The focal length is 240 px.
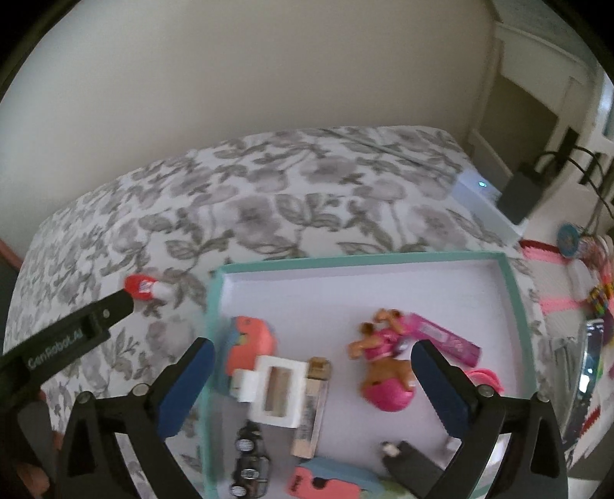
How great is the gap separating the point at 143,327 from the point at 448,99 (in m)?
0.62

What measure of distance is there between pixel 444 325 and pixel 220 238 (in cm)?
25.4

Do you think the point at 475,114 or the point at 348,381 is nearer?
the point at 348,381

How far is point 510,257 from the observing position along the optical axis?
0.709 ft

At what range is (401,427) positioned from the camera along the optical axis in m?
0.14

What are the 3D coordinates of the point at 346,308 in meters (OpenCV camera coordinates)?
(0.035, 0.052, 0.203)

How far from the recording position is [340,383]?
0.552 feet

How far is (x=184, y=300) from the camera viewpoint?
0.23 meters

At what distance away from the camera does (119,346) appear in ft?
0.65

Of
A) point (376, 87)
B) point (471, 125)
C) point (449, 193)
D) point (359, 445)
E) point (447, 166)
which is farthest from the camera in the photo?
point (471, 125)

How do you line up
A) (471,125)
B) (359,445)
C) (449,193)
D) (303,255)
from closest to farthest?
(359,445), (303,255), (449,193), (471,125)

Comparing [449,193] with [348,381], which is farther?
[449,193]

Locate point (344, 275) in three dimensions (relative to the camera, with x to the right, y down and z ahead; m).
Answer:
(0.035, 0.024, 0.219)

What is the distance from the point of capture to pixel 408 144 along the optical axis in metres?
0.34

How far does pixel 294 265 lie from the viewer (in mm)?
208

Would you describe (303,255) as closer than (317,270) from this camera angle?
No

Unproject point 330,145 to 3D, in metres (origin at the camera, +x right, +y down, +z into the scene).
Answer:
(0.036, -0.162, 0.343)

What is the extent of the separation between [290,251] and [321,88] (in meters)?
0.31

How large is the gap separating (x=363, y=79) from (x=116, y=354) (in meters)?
0.56

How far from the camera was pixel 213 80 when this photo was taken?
32.1 cm

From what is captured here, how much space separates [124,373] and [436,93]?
658mm

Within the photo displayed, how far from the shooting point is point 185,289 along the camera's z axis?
0.760 ft

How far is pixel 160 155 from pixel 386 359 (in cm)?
54.3
